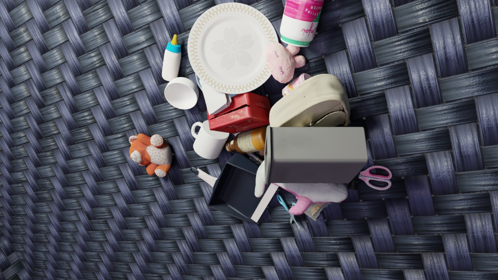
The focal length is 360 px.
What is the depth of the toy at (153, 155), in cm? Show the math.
Edges: (158, 134), (158, 177)
Real span parallel to the image plane ≈ 15.5 cm
Span in pixels = 177 - 134 = 43 px
Depth = focal length × real span / span in pixels = 360 × 15.5 / 43 = 129.8 cm
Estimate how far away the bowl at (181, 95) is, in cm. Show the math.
Edges: (164, 93), (198, 93)
Real span parallel to the image plane ≈ 11.0 cm
Span in pixels = 198 - 164 = 34 px
Depth = focal length × real span / span in pixels = 360 × 11.0 / 34 = 116.5 cm
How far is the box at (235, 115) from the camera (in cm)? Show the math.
Edges: (208, 121), (270, 105)
Real span parallel to the image plane ≈ 18.4 cm
Span in pixels = √((270 - 208)² + (121 - 105)²) = 64 px
Depth = focal length × real span / span in pixels = 360 × 18.4 / 64 = 103.5 cm
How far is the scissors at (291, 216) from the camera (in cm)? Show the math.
Edges: (279, 194), (298, 228)
Real span parallel to the image plane ≈ 12.5 cm
Span in pixels = √((298 - 279)² + (228 - 194)²) = 39 px
Depth = focal length × real span / span in pixels = 360 × 12.5 / 39 = 115.4 cm
